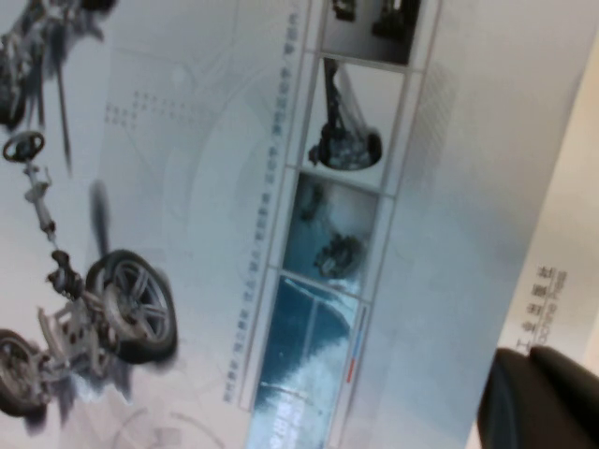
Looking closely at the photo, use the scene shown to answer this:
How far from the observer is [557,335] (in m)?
0.15

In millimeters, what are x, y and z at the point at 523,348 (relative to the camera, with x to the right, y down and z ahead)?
(60, 30, 151)

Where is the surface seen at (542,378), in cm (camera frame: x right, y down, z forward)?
(4.2, 2.5, 9.9)

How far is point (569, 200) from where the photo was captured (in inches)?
5.69

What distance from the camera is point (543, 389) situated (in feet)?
0.31

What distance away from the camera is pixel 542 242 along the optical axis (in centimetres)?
14.8

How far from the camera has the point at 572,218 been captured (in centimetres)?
14.5

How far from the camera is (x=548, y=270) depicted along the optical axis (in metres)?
0.15

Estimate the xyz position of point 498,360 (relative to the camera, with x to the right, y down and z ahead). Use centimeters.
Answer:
(3.8, 2.4, 11.0)

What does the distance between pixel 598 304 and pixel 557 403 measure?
2.59 inches

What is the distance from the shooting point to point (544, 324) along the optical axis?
15.0 centimetres

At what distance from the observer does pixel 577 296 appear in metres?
0.15

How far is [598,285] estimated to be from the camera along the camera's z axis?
14.5 cm
